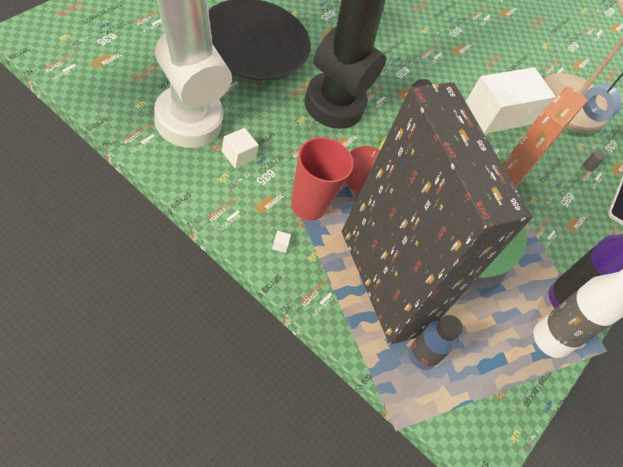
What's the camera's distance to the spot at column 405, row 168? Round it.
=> 0.77 meters.
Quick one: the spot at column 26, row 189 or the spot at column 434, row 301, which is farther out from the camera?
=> The spot at column 26, row 189.
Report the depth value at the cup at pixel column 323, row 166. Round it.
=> 0.96 meters.
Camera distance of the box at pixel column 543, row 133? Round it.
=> 0.98 meters.
